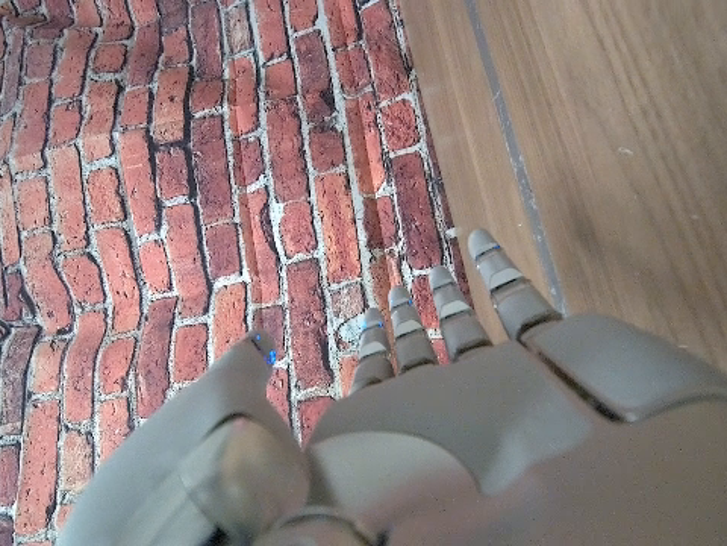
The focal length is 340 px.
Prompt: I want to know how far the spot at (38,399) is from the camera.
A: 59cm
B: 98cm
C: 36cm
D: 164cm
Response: A

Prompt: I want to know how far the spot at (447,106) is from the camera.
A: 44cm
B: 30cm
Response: A

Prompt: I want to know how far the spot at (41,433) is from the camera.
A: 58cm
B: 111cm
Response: A

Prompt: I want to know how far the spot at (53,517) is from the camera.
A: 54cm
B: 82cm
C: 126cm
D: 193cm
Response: A

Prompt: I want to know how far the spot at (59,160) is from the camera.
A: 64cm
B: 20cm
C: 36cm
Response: A

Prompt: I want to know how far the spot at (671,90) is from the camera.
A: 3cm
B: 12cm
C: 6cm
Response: B

